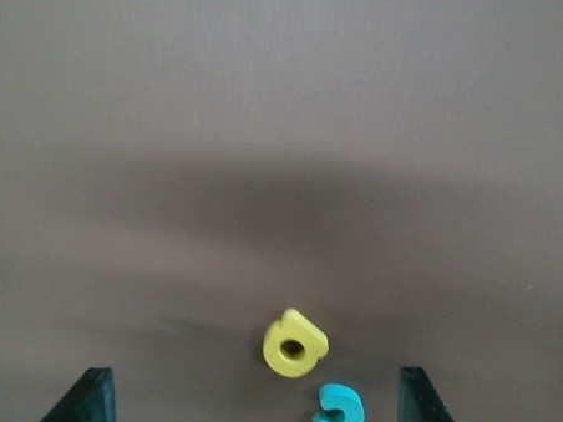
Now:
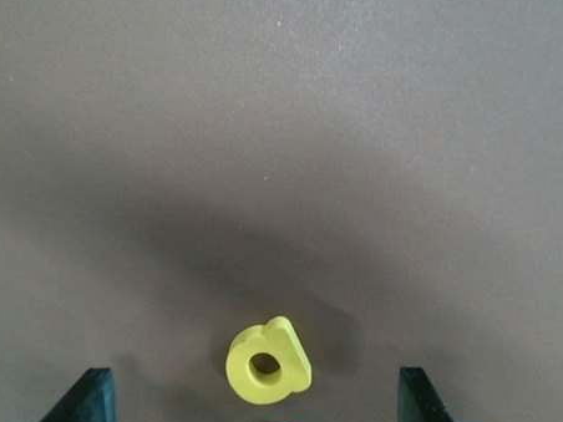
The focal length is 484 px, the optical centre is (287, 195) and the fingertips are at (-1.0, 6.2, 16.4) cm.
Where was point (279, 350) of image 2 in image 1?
[297, 335]
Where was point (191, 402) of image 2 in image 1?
[247, 386]
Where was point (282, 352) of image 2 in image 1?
[300, 335]
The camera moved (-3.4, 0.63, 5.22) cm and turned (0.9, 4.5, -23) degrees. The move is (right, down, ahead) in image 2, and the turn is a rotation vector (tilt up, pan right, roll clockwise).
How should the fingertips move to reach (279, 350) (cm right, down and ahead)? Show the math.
In image 1: (297, 335)
Lens distortion: small
Without the rotation = (297, 335) rotated by (-0.9, -4.5, 23) degrees = (202, 329)
Shift in x = 202 − 279 = -77 px
Pixels from centre = 202 − 287 = -85 px
Depth = (focal length × move right − pixels from centre × move ahead) / shift = (484 × (-3.4) − (-85) × 5.22) / (-77) = (-1645.6 − (-443.7)) / (-77) = -1201.9 / (-77) = 15.6 cm
Right of the camera = (x − centre x) × depth / focal length = (279 − 287) × 15.6 / 484 = -0.3 cm
Down from the camera = (y − centre y) × depth / focal length = (350 − 195) × 15.6 / 484 = 5.0 cm
Offset = (right, down, depth) − fingertips = (-0.3, 5.0, 15.6) − (-1.0, 6.2, 16.4) = (0.7, -1.2, -0.8) cm
Between the fingers? maybe
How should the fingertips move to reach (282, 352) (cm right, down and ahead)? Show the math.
In image 1: (300, 335)
Lens distortion: small
Without the rotation = (300, 335) rotated by (-0.9, -4.5, 23) degrees = (205, 330)
Shift in x = 205 − 282 = -77 px
Pixels from centre = 205 − 287 = -82 px
Depth = (focal length × move right − pixels from centre × move ahead) / shift = (484 × (-3.4) − (-82) × 5.22) / (-77) = (-1645.6 − (-428.04)) / (-77) = -1217.56 / (-77) = 15.8 cm
Right of the camera = (x − centre x) × depth / focal length = (282 − 287) × 15.8 / 484 = -0.2 cm
Down from the camera = (y − centre y) × depth / focal length = (352 − 195) × 15.8 / 484 = 5.1 cm
Offset = (right, down, depth) − fingertips = (-0.2, 5.1, 15.8) − (-1.0, 6.2, 16.4) = (0.8, -1.1, -0.6) cm
Between the fingers? maybe
